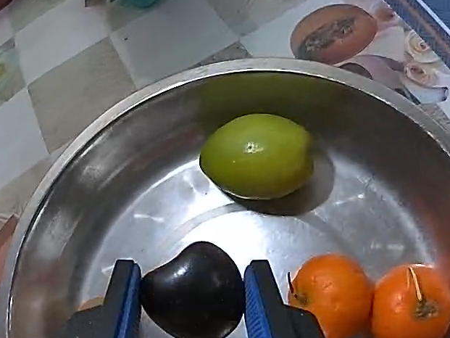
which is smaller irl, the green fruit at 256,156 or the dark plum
The dark plum.

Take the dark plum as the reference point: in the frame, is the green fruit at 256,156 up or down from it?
Up.

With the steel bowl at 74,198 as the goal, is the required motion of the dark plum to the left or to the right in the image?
Left.

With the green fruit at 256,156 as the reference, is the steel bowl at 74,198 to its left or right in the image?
Left.

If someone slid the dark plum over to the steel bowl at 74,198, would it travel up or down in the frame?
Up.

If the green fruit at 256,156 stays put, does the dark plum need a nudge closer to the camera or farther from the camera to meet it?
Farther.

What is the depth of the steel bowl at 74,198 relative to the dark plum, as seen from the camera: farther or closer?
Farther.

